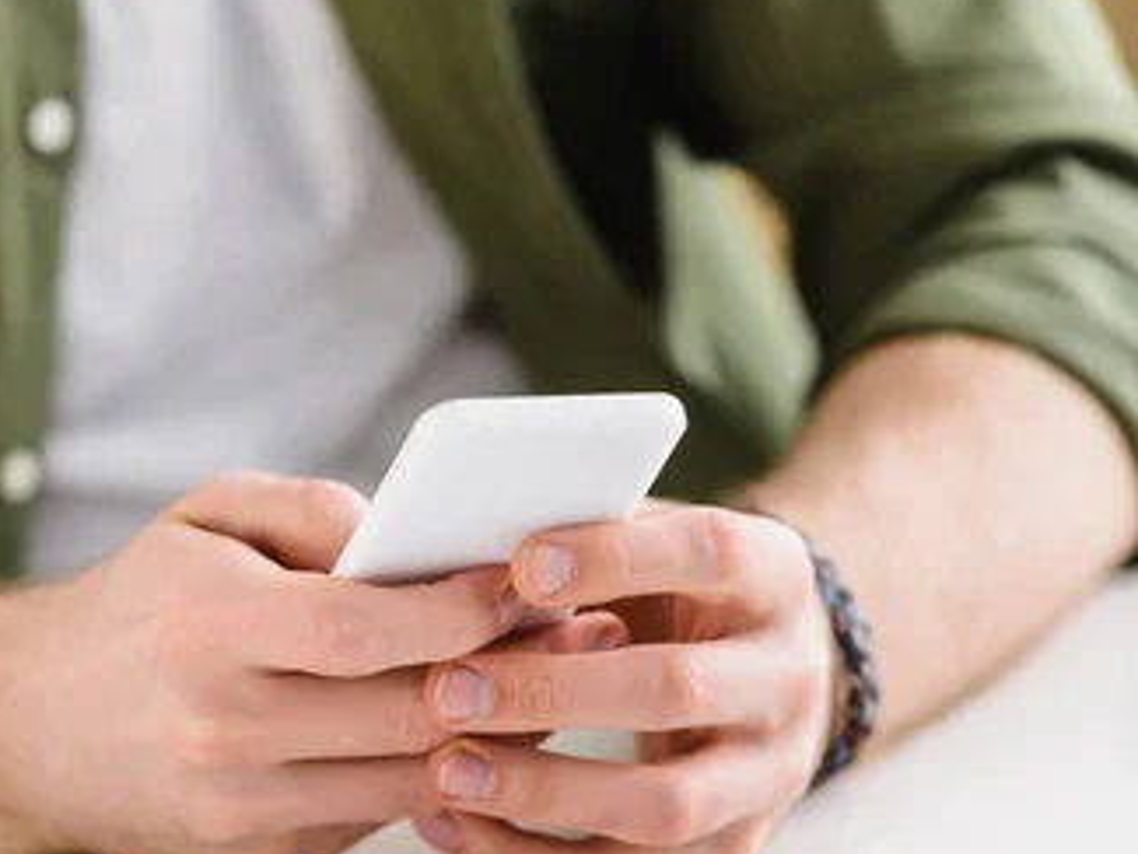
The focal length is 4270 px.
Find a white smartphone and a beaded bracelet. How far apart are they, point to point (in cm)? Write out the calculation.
White smartphone: pixel (509, 481), depth ~ 93.4 cm
Beaded bracelet: pixel (849, 652), depth ~ 106.8 cm
Offset across the image ~ 9.6 cm
Depth offset = 106.8 - 93.4 = 13.4 cm
Straight-line distance = sqrt(offset across the image**2 + depth offset**2) = sqrt(9.6**2 + 13.4**2) = 16.5 cm
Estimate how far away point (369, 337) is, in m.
1.305
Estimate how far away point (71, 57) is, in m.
1.223
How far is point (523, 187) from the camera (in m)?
1.266
